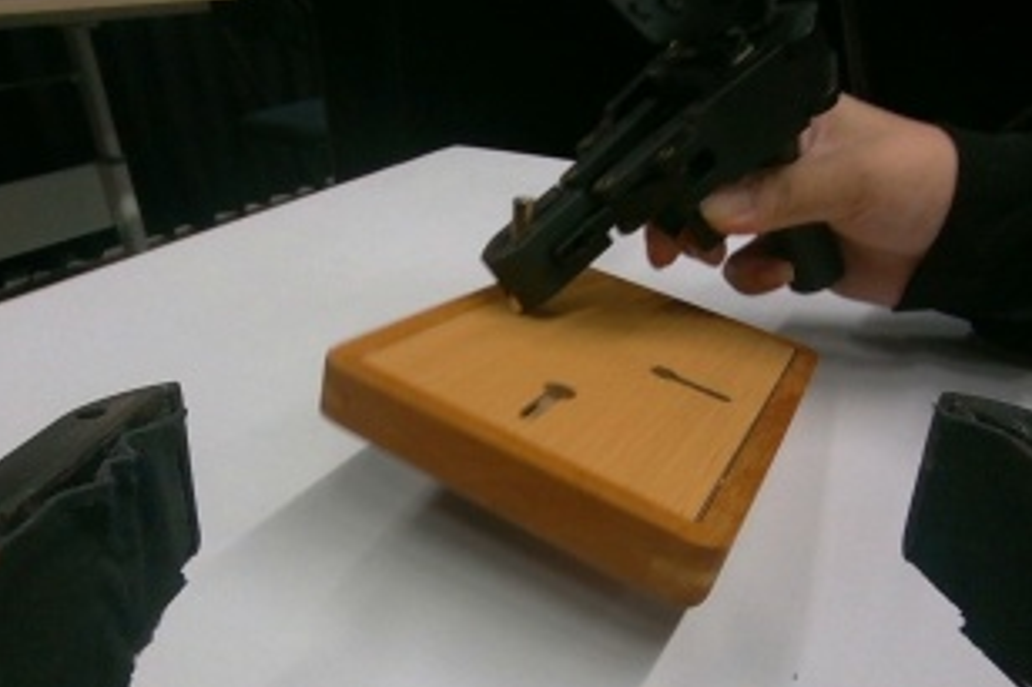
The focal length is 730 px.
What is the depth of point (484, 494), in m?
0.190
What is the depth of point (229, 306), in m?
0.397
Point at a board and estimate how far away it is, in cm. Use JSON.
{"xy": [577, 403], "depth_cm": 21.6}
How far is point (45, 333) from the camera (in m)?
0.376
